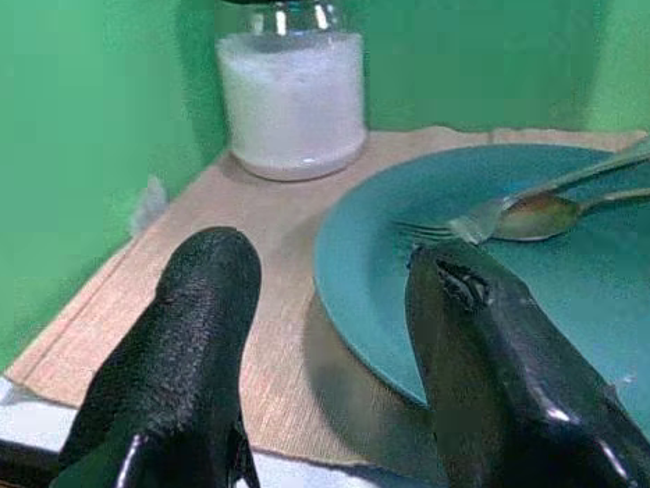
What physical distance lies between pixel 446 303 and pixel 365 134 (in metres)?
0.367

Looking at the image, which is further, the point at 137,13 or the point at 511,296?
the point at 137,13

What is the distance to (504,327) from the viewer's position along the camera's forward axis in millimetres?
71

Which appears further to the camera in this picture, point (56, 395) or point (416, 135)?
point (416, 135)

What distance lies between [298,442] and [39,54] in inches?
8.64

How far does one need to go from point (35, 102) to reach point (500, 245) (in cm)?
25.4

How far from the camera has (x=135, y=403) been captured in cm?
6.1

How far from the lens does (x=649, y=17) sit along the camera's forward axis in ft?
1.263

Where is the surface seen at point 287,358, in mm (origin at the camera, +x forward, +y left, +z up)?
(265, 18, -53)

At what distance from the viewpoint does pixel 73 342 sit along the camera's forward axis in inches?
11.00

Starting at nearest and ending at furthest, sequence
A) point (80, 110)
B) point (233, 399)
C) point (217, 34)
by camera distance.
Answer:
1. point (233, 399)
2. point (80, 110)
3. point (217, 34)

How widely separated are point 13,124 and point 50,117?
0.91 inches

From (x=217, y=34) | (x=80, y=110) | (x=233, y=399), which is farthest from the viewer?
(x=217, y=34)

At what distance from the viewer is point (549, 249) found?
311 millimetres

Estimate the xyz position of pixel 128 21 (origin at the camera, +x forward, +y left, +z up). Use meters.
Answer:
(0.323, 0.117, 0.132)

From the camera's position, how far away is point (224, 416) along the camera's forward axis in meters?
0.069

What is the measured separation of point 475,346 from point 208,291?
0.115 ft

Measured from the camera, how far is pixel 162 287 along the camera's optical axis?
0.078 metres

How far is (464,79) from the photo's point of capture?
43.5cm

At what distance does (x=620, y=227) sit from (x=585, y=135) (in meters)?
0.143

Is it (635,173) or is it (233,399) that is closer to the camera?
(233,399)

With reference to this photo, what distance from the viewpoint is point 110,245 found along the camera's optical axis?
0.336 m

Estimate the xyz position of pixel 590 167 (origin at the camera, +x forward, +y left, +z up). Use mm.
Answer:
(330, -150, 44)
